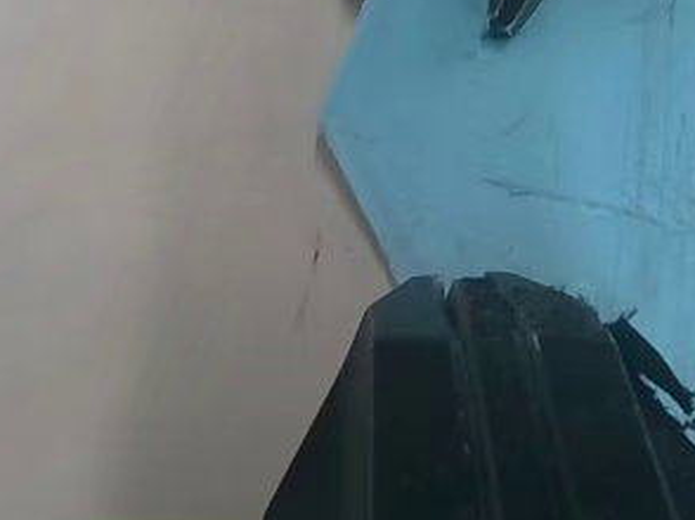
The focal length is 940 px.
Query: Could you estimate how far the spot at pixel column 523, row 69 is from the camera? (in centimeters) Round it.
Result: about 11 centimeters
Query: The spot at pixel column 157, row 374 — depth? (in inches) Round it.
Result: about 4 inches
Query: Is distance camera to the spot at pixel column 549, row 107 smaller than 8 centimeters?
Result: no
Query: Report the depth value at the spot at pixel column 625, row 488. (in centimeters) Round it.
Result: about 6 centimeters
